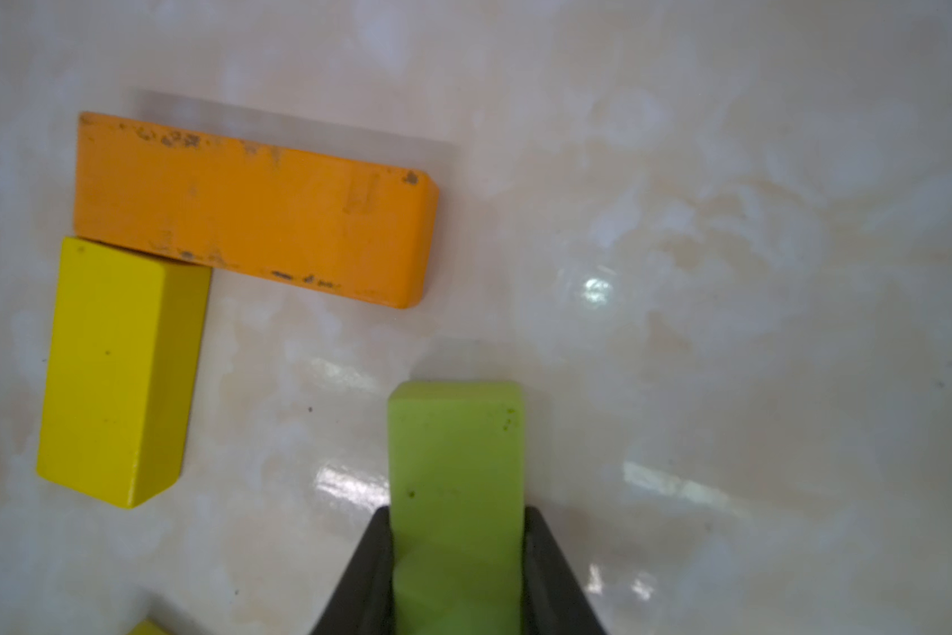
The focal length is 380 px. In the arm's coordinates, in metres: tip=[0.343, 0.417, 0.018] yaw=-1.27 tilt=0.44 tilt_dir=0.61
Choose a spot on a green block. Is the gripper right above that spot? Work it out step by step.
Green block: pixel (457, 451)
Going straight down, the gripper lands at: (471, 538)
Offset right in the image ≈ -0.001 m
Offset up in the image ≈ 0.027 m
Image right, in the arm's axes = (cos(yaw), sin(yaw)) = (cos(-1.27), sin(-1.27)) = (0.296, -0.955)
Image up, in the arm's axes = (-sin(yaw), cos(yaw)) = (0.955, 0.296)
Move = offset right × image right + offset up × image up = -0.001 × (0.296, -0.955) + 0.027 × (0.955, 0.296) = (0.025, 0.009) m
Target = tip + move = (0.343, 0.417) + (0.025, 0.009) = (0.368, 0.426) m
Distance to move = √(0.025² + 0.009²) = 0.027 m
Lined up (within 0.02 m)? 0.027 ≥ 0.02, so no
